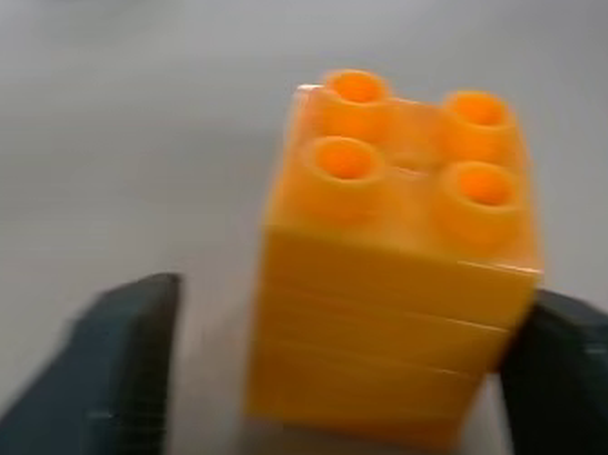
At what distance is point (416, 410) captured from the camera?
98 mm

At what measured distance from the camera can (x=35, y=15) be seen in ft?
0.622

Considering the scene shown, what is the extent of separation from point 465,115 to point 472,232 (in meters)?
0.026

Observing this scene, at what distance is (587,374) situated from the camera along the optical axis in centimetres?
7.6

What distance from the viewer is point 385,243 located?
82 mm

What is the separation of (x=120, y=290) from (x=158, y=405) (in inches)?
0.63

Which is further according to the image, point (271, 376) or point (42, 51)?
point (42, 51)

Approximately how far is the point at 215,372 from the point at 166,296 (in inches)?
0.66

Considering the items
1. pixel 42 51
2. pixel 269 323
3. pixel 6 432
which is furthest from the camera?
pixel 42 51

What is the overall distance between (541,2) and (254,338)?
0.564 feet

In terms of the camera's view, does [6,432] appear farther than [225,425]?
No

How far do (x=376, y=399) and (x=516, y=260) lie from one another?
1.16 inches

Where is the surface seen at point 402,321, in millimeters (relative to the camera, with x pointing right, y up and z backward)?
(12, -12, -88)

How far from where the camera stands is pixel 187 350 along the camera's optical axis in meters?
0.108

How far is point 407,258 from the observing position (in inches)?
3.21

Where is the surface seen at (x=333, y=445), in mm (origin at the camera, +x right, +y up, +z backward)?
(4, -30, -98)

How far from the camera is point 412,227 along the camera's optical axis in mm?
84

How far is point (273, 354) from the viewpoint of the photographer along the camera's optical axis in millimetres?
95

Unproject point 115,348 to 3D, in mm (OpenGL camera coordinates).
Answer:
(-20, -13, -75)

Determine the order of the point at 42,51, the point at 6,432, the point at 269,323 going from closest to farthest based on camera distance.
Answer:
the point at 6,432
the point at 269,323
the point at 42,51

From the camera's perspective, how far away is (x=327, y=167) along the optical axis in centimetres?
8.8
